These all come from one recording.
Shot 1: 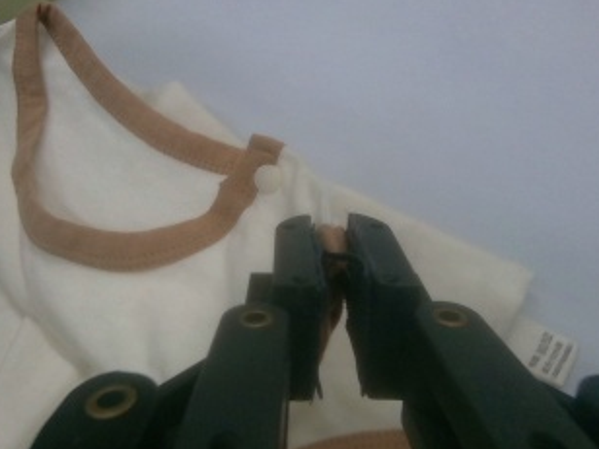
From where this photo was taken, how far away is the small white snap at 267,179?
176mm.
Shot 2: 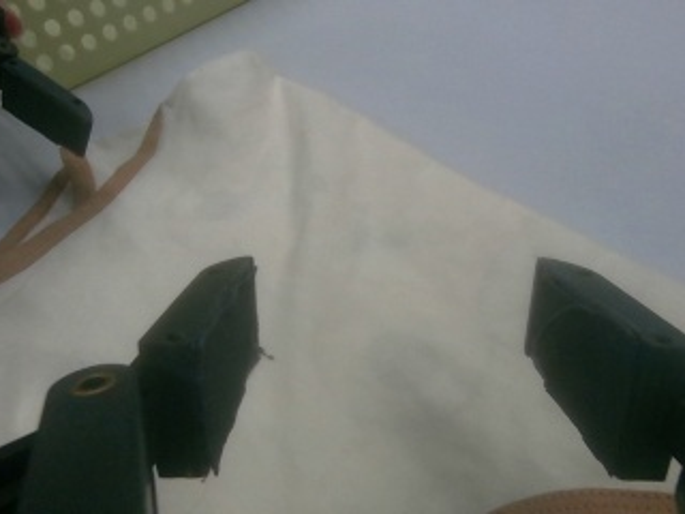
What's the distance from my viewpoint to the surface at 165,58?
321mm.
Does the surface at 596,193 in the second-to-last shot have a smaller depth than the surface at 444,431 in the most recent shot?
No.
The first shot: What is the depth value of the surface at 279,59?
241mm.
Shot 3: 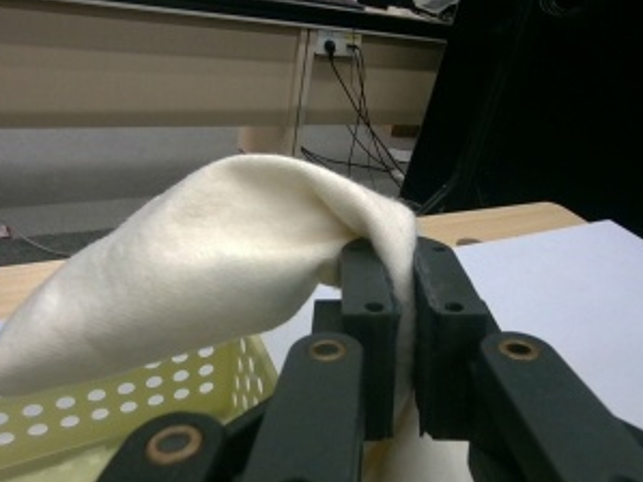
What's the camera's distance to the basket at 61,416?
264mm.
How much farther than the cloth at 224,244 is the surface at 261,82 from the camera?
1545mm.
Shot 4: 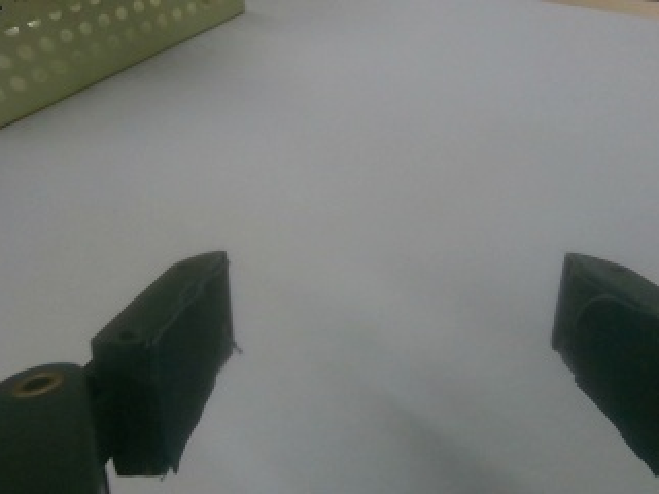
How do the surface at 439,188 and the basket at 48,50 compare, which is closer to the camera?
The surface at 439,188.
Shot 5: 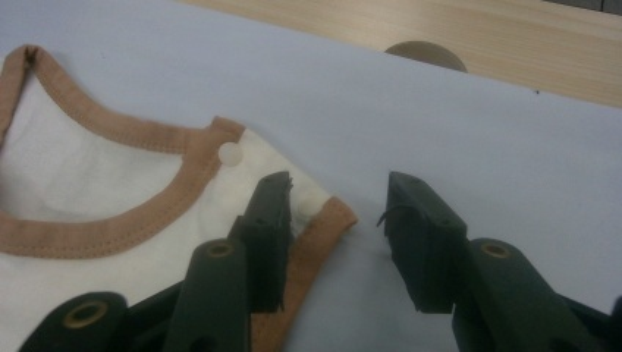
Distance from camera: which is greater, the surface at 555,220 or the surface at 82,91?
The surface at 82,91.
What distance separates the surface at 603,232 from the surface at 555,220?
16mm.
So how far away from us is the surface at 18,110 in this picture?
143mm.
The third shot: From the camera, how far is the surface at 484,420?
71mm.
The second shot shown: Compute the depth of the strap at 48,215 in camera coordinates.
230mm.
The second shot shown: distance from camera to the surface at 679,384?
67mm.
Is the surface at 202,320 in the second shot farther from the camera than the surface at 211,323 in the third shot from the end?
No.
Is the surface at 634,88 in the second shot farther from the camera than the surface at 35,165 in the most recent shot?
Yes.
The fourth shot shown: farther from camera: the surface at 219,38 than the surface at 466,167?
Yes.
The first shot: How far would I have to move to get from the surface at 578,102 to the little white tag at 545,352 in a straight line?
132mm.
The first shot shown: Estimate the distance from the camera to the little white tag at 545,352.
142mm.
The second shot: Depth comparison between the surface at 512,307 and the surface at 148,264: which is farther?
The surface at 148,264.
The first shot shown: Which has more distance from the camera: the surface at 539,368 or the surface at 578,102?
The surface at 578,102.
